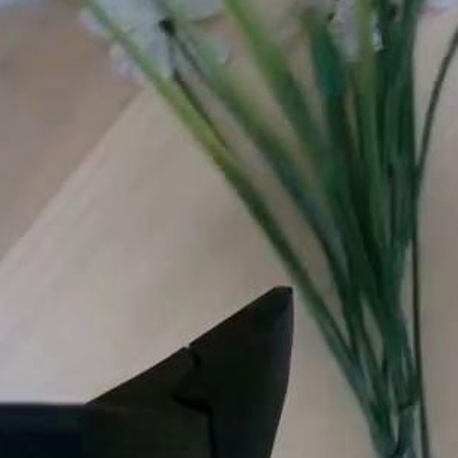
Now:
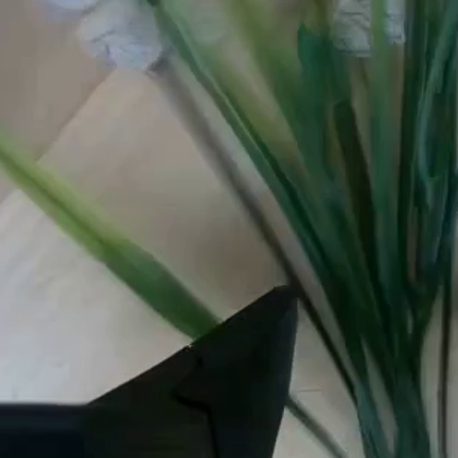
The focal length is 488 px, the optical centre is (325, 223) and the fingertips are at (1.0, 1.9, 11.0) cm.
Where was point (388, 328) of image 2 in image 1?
[382, 292]
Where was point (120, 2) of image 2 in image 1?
[146, 33]
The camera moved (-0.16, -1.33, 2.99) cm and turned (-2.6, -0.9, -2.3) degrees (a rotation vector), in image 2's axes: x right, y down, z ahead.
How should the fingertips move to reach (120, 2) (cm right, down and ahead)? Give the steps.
Match in image 1: (146, 33)
Lens distortion: small
Corrected for the turn = (146, 33) rotated by (2.6, 0.9, 2.3) degrees = (160, 1)
Parallax in x = 160 - 120 = 40 px
Pixels from centre = 160 - 325 = -165 px
Depth = (focal length * move right - pixels from centre * move ahead) / parallax = (488 * (-0.16) - (-165) * 2.99) / 40 = (-78.08 - (-493.35)) / 40 = 415.27 / 40 = 10.4 cm
Right of the camera = (x - centre x) * depth / focal length = (120 - 325) * 10.4 / 488 = -4.4 cm
Down from the camera = (y - centre y) * depth / focal length = (2 - 223) * 10.4 / 488 = -4.7 cm
From the fingertips = (right, down, depth) - fingertips = (-4.4, -4.7, 10.4) - (1.0, 1.9, 11.0) = (-5.4, -6.6, -0.6) cm
If I closed now, would that point be between the fingertips? no
